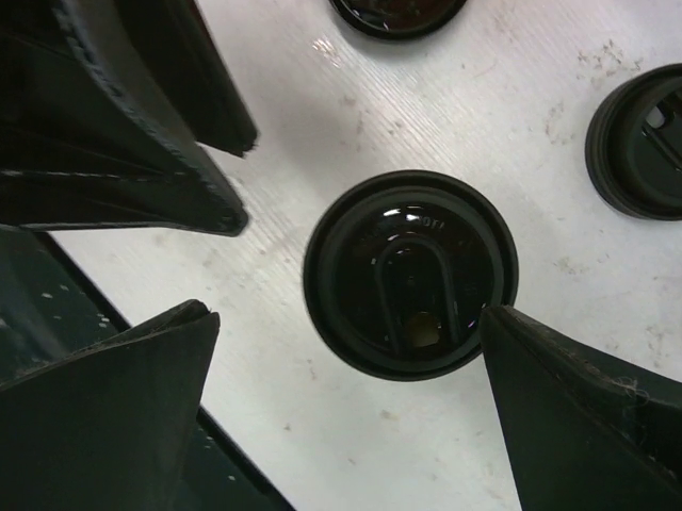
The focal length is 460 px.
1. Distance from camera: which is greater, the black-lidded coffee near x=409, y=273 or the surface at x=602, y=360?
The black-lidded coffee near x=409, y=273
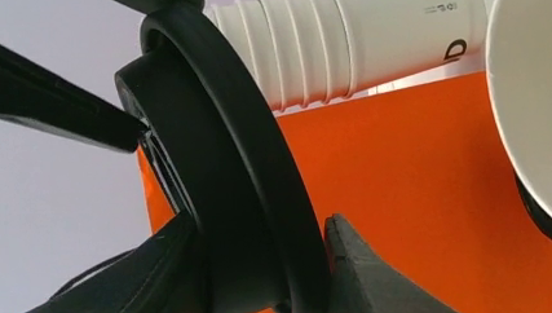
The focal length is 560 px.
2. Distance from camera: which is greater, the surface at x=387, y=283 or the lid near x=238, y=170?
The lid near x=238, y=170
